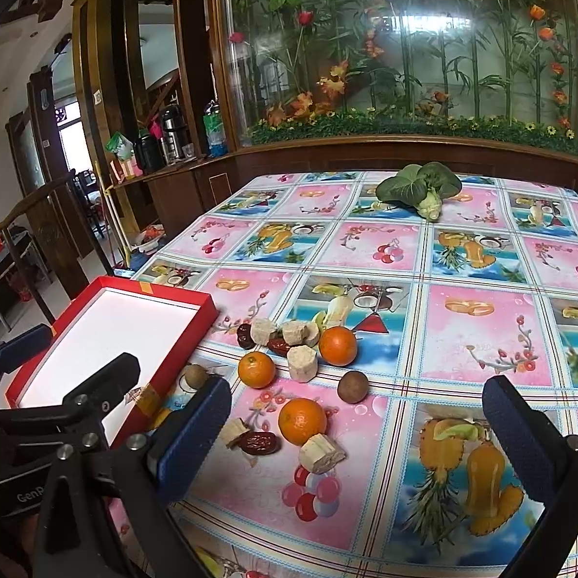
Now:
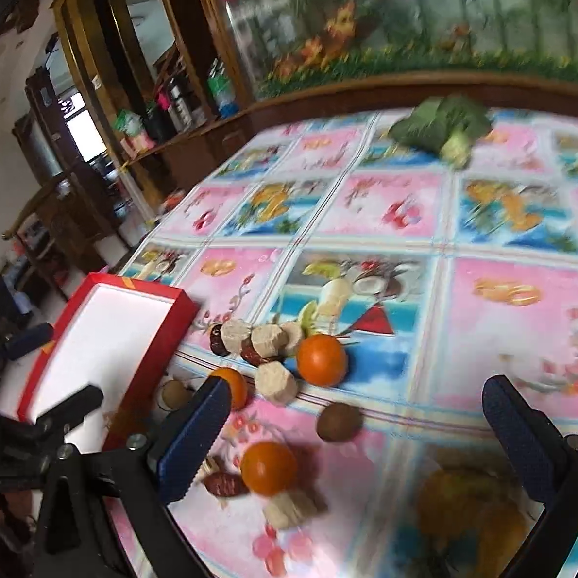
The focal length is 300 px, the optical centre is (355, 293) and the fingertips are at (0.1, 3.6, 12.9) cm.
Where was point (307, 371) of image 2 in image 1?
[329, 352]
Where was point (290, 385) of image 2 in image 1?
[315, 363]
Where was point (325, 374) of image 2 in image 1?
[343, 354]
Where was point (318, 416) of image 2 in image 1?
[335, 386]
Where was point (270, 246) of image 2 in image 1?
[280, 270]
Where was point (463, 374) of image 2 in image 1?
[440, 357]
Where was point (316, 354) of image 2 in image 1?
[337, 338]
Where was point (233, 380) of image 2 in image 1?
[263, 362]
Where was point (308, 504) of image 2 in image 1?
[332, 451]
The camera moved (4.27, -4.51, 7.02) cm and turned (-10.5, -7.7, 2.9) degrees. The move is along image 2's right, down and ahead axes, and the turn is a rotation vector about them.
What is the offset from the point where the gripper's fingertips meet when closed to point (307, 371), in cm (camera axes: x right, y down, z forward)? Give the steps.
Match in image 1: (329, 352)
Lens distortion: small
With the camera's turn undone = (329, 352) rotated by (10.5, 7.7, -2.9) degrees = (371, 296)
Disparity in y = 296 − 371 = -75 px
Pixels from centre = 296 − 293 = 3 px
Depth = (focal length × move down − pixels from centre × move ahead) / disparity = (300 × (-4.51) − 3 × 7.02) / (-75) = (-1353 − 21.06) / (-75) = -1374.06 / (-75) = 18.3 cm
Right of the camera ≈ -3.0 cm
Down from the camera ≈ 4.9 cm
Offset = (right, down, depth) − fingertips = (-3.0, 4.9, 18.3) − (0.1, 3.6, 12.9) = (-3.1, 1.3, 5.4) cm
If I closed now, would that point be between the fingertips? no
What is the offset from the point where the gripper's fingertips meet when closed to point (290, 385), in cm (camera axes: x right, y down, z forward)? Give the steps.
Match in image 1: (315, 363)
Lens distortion: small
With the camera's turn undone = (315, 363) rotated by (10.5, 7.7, -2.9) degrees = (358, 307)
Disparity in y = 307 − 385 = -78 px
Pixels from centre = 307 − 293 = 14 px
Depth = (focal length × move down − pixels from centre × move ahead) / disparity = (300 × (-4.51) − 14 × 7.02) / (-78) = (-1353 − 98.28) / (-78) = -1451.28 / (-78) = 18.6 cm
Right of the camera ≈ -4.2 cm
Down from the camera ≈ 6.0 cm
Offset = (right, down, depth) − fingertips = (-4.2, 6.0, 18.6) − (0.1, 3.6, 12.9) = (-4.3, 2.4, 5.7) cm
If I closed now, would that point be between the fingertips? no
